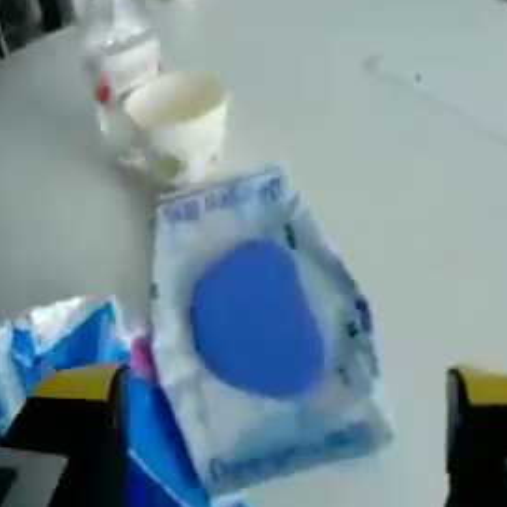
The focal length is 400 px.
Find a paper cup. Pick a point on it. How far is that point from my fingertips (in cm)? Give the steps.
Where the fingertips would meet: pixel (314, 358), depth ≈ 12.8 cm
Paper cup: pixel (176, 110), depth ≈ 27.4 cm
Ahead = object depth - fingertip depth = 27.4 - 12.8 = 14.6 cm
Right of the fingertips ≈ -8.8 cm
Down from the fingertips ≈ -11.8 cm
Straight-line distance = √(ahead² + right² + down²) = √(14.6² + (-8.8)² + (-11.8)²) = 20.7 cm
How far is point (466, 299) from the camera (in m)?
0.253
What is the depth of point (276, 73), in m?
0.442
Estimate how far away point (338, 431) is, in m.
0.183
